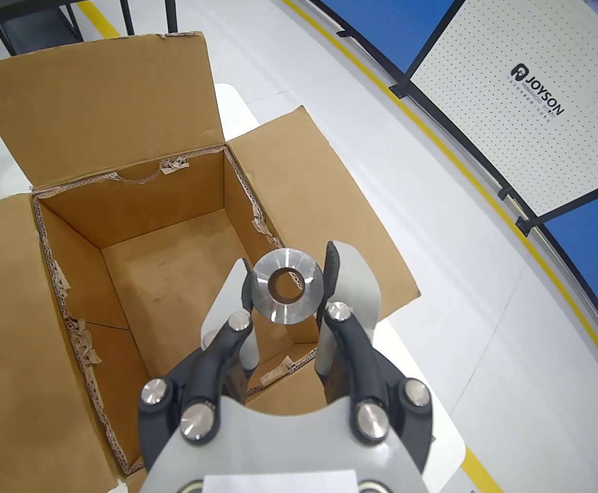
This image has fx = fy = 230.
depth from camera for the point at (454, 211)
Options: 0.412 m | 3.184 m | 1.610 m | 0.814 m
1.610 m
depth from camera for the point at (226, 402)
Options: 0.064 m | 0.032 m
0.064 m
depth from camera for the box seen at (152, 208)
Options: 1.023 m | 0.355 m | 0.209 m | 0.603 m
0.355 m
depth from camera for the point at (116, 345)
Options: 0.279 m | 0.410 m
0.279 m
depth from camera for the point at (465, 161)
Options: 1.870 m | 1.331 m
1.870 m
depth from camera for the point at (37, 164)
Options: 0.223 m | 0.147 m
0.223 m
